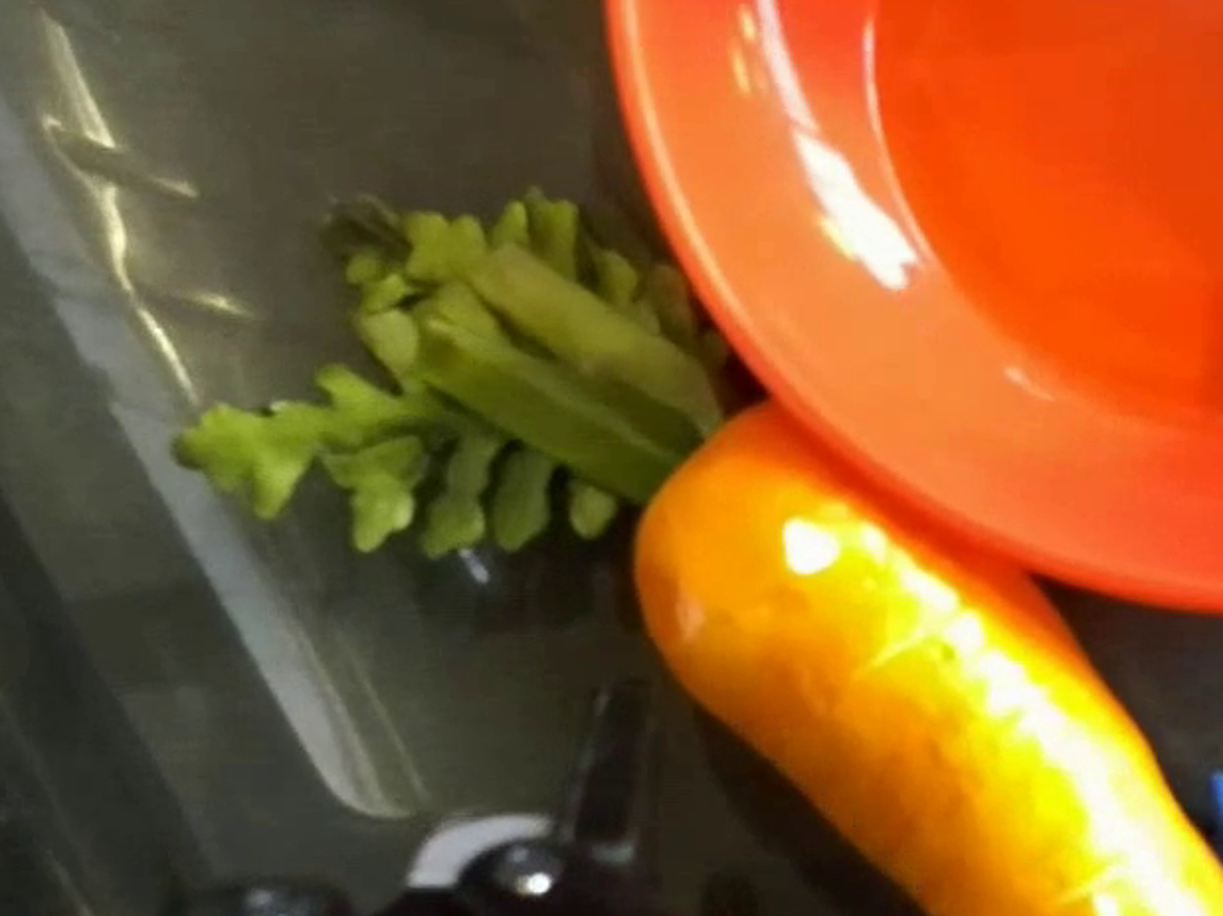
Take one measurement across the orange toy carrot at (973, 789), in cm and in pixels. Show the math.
Physical span ≈ 3.3 cm
Edges: (891, 877), (1090, 665)
Span in the image = √((1090 − 891)² + (877 − 665)²) = 291 px
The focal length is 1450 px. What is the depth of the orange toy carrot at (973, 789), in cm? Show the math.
Depth = focal length × physical span ÷ span in the image = 1450 × 3.3 ÷ 291 = 16.4 cm
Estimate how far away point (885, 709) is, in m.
0.160
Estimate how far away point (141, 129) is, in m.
0.225
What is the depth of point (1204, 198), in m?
0.182
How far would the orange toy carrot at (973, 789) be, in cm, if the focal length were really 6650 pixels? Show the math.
Depth = focal length × physical span ÷ span in the image = 6650 × 3.3 ÷ 291 = 75.4 cm
